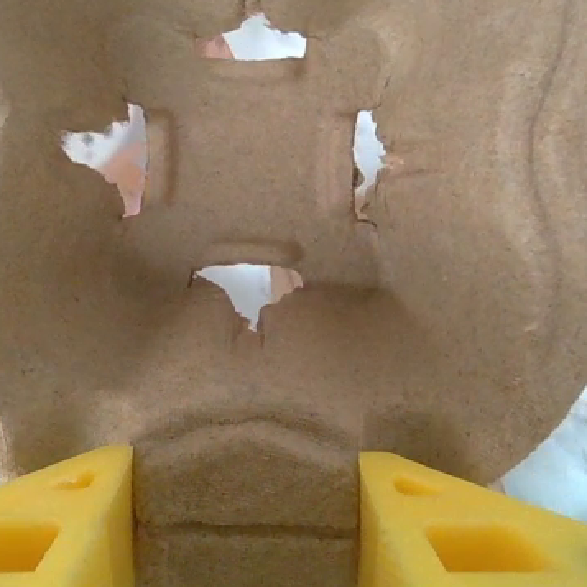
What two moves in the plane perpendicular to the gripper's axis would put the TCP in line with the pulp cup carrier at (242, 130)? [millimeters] left 1 millimeter, up 35 millimeters
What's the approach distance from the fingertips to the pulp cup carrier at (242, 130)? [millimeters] 55 millimeters
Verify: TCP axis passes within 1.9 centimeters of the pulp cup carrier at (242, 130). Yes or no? no
